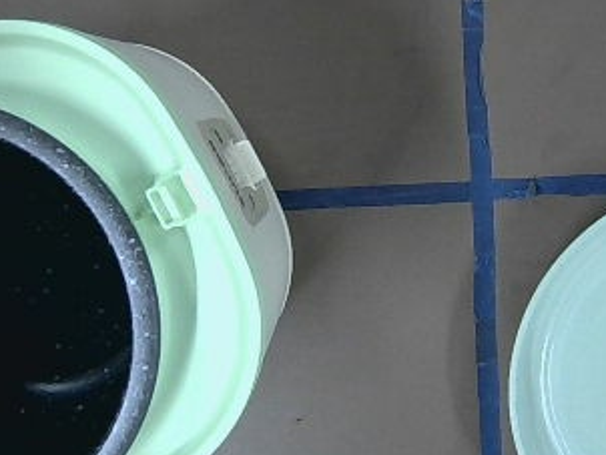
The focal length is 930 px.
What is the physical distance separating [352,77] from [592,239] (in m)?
0.136

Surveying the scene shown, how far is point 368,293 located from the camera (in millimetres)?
457

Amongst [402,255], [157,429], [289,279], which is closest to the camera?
[157,429]

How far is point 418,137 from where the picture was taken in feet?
1.449

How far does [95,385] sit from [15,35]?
166 millimetres

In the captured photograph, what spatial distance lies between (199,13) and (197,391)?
208 millimetres

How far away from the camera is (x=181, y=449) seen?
308mm

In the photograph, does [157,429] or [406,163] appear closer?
[157,429]

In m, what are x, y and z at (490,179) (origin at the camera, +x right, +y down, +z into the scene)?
(0.090, -0.023, 0.441)

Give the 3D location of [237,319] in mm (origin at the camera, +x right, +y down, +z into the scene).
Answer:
(-20, 29, 299)

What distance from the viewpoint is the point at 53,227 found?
411 millimetres

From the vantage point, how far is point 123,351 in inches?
15.67

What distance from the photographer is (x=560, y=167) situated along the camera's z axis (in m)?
0.437

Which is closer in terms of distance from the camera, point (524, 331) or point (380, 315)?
point (524, 331)

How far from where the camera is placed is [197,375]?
30.5 centimetres

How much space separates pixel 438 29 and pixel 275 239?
0.447ft

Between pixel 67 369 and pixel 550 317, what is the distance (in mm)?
219

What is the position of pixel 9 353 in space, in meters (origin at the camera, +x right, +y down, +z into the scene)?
(-0.126, 0.054, 0.413)

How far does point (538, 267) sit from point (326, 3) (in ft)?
0.537

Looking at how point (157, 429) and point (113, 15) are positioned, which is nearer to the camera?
point (157, 429)

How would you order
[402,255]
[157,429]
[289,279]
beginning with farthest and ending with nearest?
[402,255] → [289,279] → [157,429]

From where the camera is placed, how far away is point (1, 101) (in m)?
0.291

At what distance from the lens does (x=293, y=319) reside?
46.3 centimetres
